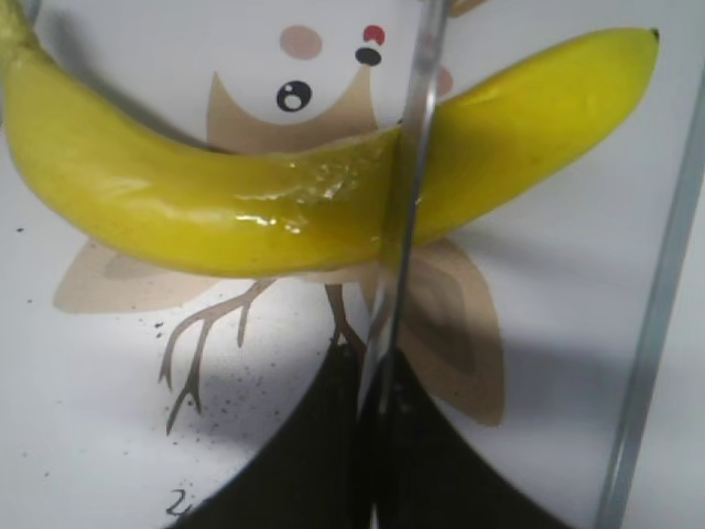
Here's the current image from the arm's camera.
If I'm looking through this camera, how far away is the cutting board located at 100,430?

About 5.9 in from the camera.

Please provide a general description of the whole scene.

A yellow banana lies across a white surface printed with a brown cartoon animal that has antlers and appears upside down. A thin, shiny, blade-like object extends over the banana from a dark shape at the bottom of the view. A grey strip runs along the right side of the surface.

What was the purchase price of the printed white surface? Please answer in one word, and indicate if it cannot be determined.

Unknown

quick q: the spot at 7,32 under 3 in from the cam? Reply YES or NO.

NO.

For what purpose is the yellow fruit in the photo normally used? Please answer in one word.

Eating

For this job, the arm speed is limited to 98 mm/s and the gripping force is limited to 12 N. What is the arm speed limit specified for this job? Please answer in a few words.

98 mm/s

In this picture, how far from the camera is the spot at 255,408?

It's about 6.0 in away.

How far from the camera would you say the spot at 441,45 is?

Around 6.1 in.

